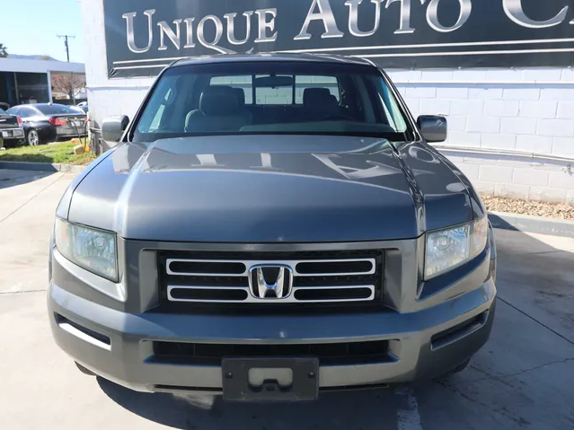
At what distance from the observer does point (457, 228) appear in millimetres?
2073

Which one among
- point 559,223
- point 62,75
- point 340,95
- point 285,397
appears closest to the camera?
point 285,397

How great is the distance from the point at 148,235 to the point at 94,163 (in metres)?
0.94

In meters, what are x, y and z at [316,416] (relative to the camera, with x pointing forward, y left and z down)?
(2.45, -0.14, 0.98)

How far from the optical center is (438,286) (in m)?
1.99

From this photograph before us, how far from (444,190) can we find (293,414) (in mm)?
1289

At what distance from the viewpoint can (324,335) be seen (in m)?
1.82

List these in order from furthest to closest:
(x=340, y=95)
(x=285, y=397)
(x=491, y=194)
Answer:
(x=491, y=194) > (x=340, y=95) > (x=285, y=397)

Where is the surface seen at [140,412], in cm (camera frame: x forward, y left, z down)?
(246, 72, 97)

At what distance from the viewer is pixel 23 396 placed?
8.44 feet

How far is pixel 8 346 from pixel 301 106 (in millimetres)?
2366

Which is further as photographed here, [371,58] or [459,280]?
[371,58]

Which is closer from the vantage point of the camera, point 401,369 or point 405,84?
point 401,369

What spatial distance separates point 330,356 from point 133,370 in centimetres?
74

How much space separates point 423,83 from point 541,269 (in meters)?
3.40

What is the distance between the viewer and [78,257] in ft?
6.74

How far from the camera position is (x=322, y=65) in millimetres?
3529

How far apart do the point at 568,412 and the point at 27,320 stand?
10.8ft

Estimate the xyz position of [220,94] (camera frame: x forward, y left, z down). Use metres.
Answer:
(3.26, 0.43, -0.78)

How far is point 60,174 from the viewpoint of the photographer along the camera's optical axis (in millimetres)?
9256

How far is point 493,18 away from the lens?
6.33 m

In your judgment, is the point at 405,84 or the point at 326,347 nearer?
the point at 326,347

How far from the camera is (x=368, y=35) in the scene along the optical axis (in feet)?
23.6
